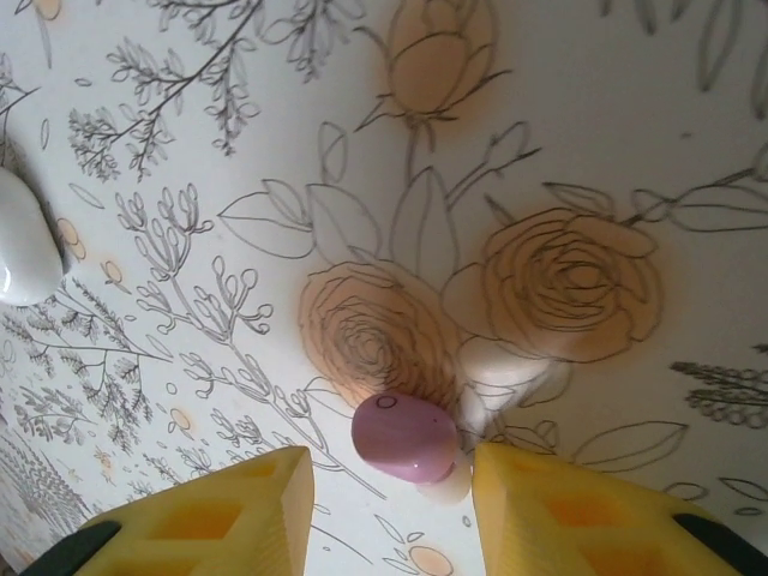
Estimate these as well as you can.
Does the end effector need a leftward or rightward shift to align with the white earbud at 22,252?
left

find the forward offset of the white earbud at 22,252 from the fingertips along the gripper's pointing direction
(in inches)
2.3 in

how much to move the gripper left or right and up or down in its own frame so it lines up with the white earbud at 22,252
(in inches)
4.2 in left; 1.0 in up

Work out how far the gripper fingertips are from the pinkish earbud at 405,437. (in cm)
0.7 cm

